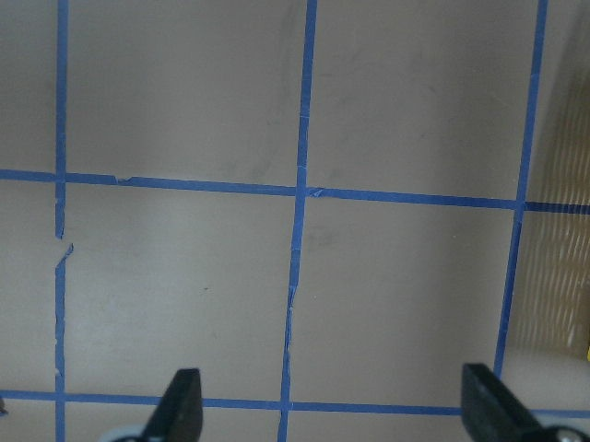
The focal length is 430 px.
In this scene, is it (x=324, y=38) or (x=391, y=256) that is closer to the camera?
(x=324, y=38)

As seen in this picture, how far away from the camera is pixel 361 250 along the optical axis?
0.46 meters

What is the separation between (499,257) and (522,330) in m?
0.09

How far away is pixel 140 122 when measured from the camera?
1.427 ft

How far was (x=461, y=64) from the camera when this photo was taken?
442mm

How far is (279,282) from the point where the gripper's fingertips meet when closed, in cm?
30.5

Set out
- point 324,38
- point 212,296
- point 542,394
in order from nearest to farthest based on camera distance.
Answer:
1. point 324,38
2. point 212,296
3. point 542,394

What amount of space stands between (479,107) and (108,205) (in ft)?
1.31

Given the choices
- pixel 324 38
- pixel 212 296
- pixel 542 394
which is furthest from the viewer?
pixel 542 394

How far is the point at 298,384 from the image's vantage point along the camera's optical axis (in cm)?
47.9

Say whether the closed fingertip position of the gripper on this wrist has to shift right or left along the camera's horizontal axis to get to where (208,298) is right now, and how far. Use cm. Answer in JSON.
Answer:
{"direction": "left", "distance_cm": 10.7}

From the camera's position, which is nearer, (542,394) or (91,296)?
(91,296)

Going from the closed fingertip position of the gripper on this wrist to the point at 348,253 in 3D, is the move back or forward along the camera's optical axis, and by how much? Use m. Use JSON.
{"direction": "forward", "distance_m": 0.302}

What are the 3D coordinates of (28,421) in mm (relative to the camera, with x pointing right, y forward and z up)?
(-298, 471, -222)

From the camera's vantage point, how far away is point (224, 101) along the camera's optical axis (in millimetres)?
436

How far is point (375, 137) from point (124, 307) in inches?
12.65

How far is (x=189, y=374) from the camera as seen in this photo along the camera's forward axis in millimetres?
139

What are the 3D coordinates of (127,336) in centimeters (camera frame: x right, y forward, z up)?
(-18.3, 46.3, -12.5)

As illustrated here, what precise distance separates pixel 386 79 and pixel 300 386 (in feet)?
1.13

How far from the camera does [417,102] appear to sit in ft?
1.46

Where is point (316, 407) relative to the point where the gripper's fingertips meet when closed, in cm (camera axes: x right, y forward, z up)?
(1.0, 32.3, -15.3)

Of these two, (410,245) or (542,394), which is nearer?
(410,245)

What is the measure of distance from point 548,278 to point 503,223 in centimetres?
8.3

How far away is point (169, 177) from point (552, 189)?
41.0 cm

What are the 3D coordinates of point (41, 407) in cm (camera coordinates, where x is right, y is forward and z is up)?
(-28.1, 47.0, -20.6)

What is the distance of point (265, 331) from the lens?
18.48 inches

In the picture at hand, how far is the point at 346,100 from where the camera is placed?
1.448ft
